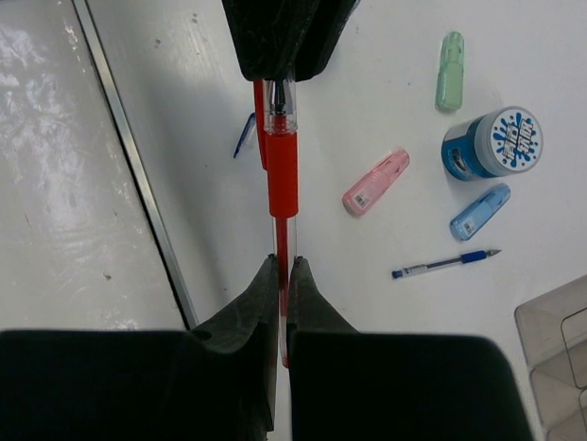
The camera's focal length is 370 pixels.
**The point at (357, 213) is how far from the camera (cm)? A rough figure will do. Reply in plain English.**
About 37cm.

**The point at (366, 202) is how far from the camera (cm)? A rough figure will do. Reply in plain English.**
About 36cm.

**The point at (547, 268) is how far from the camera (cm)? A rough figure will do. Reply in plain English.**
About 43cm.

**The point at (232, 432) is how far from the camera (cm)? A rough figure will do. Reply in plain English.**
About 6cm.

**The point at (576, 366) is how far from the camera (cm)? A rough figure will do. Reply in plain English.**
About 44cm.

**The point at (185, 158) is how far from the camera (cm)? A rough figure will do. Reply in plain English.**
About 34cm.

